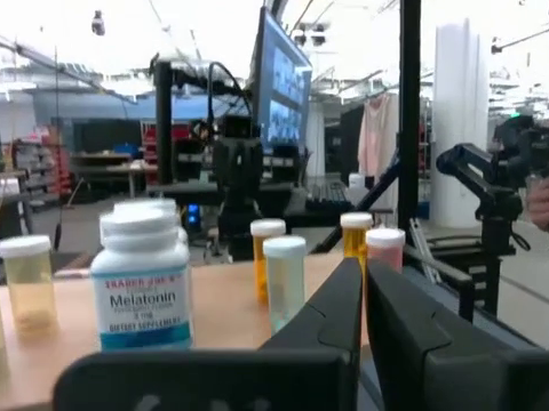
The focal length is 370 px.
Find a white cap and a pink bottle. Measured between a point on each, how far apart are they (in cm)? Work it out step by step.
White cap: pixel (24, 246), depth ≈ 28.3 cm
Pink bottle: pixel (386, 239), depth ≈ 29.3 cm
Difference across the image ≈ 28.1 cm
Depth difference = 29.3 - 28.3 = 1.0 cm
Distance = √(difference across the image² + depth difference²) = √(28.1² + 1.0²) = 28.1 cm
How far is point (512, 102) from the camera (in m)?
4.617
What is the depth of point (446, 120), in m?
4.203
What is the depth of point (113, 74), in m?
4.245
